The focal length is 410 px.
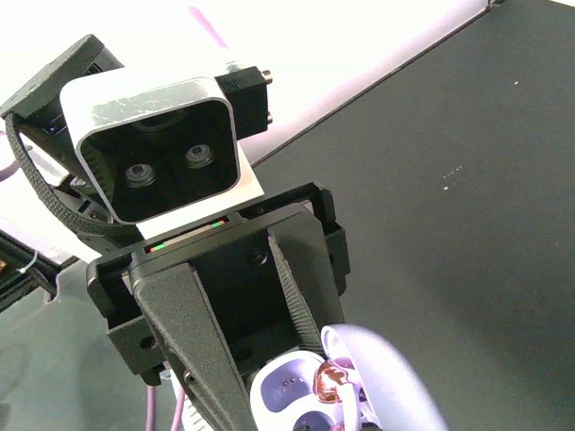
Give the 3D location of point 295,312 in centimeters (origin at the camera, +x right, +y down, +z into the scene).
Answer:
(0.3, 3.5, 14.6)

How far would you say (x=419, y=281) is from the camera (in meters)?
0.472

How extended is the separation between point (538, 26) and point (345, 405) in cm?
77.9

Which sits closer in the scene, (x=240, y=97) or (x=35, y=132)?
(x=240, y=97)

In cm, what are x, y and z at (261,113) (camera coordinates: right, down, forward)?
(-0.9, -3.5, 14.1)

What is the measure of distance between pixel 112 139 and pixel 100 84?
0.057 feet

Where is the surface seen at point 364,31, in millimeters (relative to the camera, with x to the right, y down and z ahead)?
(142, -335, 732)

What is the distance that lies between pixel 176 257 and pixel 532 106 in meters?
0.594

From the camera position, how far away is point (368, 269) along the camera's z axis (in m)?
0.512

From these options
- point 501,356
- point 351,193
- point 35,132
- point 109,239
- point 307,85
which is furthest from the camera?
point 307,85

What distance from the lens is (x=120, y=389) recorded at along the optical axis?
21.83 inches

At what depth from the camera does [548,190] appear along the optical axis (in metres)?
0.472

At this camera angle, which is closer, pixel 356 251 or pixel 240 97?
pixel 240 97

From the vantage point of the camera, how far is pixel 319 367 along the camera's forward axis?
0.123 meters

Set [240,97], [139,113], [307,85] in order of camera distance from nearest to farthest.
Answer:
1. [139,113]
2. [240,97]
3. [307,85]

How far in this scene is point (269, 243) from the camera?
6.00 inches

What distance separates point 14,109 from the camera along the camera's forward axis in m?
0.181

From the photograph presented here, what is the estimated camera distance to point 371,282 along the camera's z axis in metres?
0.499

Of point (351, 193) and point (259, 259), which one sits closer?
point (259, 259)

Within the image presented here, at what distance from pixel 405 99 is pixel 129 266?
0.621m

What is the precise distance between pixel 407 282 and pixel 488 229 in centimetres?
11.8

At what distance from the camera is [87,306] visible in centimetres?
68.0

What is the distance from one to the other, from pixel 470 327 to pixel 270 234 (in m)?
0.351
